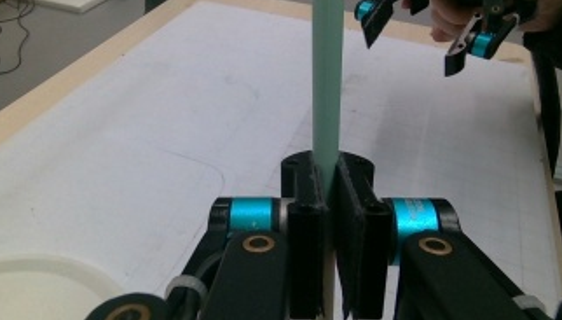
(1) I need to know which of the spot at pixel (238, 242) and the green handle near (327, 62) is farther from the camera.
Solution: the green handle near (327, 62)
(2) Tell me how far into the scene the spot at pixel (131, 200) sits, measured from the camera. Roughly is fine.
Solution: 13 inches
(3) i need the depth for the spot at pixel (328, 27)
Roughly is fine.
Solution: 4 inches
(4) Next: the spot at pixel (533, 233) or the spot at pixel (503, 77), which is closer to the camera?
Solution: the spot at pixel (533, 233)
